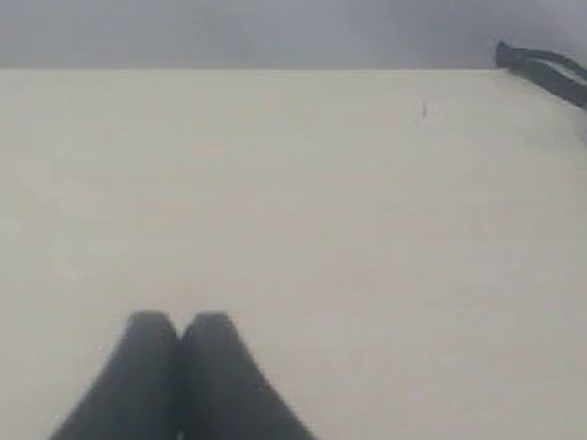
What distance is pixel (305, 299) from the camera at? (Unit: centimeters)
46.7
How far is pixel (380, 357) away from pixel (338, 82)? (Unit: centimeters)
32.1
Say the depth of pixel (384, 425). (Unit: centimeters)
39.5
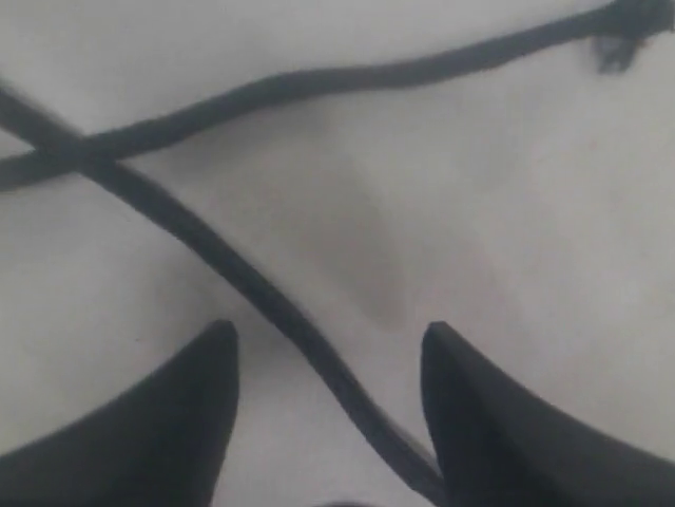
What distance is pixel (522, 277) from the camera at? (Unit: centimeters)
15.7
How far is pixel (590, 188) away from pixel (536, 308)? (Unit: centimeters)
4.0
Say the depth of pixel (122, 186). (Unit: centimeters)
13.1
